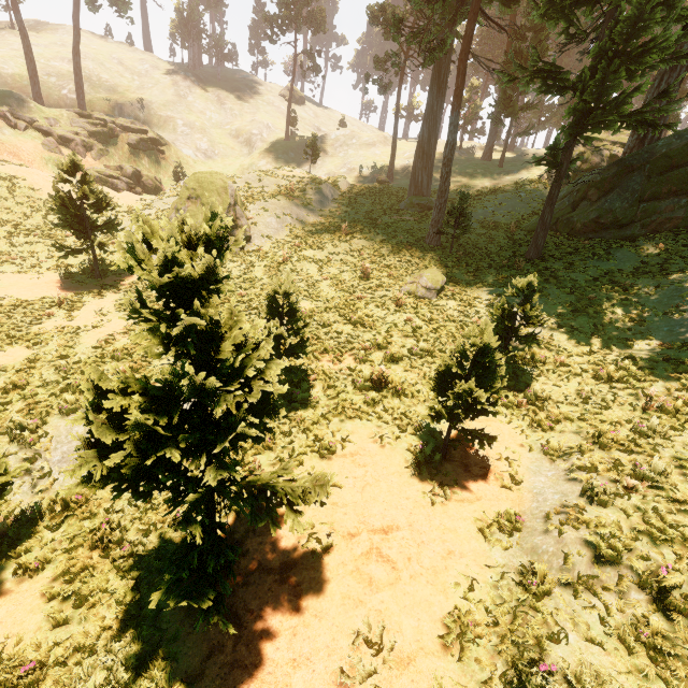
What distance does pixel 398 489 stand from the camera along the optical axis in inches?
313

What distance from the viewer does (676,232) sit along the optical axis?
1858cm

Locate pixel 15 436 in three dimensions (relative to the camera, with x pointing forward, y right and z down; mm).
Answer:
(8844, -8443, 2391)

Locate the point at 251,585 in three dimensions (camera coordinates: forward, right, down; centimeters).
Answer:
(612, -166, 430)

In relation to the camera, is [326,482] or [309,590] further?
[309,590]

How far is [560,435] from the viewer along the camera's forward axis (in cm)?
929

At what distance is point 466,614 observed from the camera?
5.69 metres

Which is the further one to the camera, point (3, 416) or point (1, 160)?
point (1, 160)

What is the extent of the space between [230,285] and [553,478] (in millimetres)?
8350

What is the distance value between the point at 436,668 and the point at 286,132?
59.8 m

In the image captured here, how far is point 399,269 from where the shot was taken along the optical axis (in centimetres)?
1848

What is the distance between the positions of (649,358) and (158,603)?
14.7 metres

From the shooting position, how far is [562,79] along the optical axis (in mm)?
17016

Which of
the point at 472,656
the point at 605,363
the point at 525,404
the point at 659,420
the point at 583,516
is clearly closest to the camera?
the point at 472,656

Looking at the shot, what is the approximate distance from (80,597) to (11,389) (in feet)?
25.2

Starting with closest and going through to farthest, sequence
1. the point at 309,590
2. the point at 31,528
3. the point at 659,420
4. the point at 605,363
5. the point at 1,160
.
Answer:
the point at 309,590
the point at 31,528
the point at 659,420
the point at 605,363
the point at 1,160

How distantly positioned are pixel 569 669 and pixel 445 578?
1974 millimetres

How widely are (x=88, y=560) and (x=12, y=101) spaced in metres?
47.1

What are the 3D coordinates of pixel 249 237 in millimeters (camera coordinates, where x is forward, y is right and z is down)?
(21906, -5990, -6811)

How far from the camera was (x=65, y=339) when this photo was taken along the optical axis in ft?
42.0

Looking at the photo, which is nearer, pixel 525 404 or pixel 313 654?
pixel 313 654

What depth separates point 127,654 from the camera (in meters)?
5.20

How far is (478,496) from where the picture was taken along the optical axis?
782 cm
